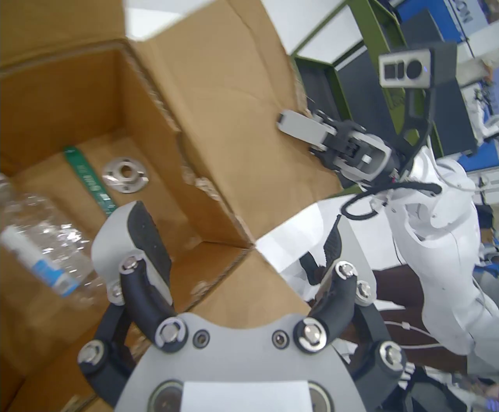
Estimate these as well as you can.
Tell me which of the box and the thin green strip is more distant from the lens.
the thin green strip
What is the true 3D distance from the round metal flange seen at x=125, y=175 to the box seen at x=59, y=97?
12.6 centimetres
Find the true width of the round metal flange.
5.6 centimetres
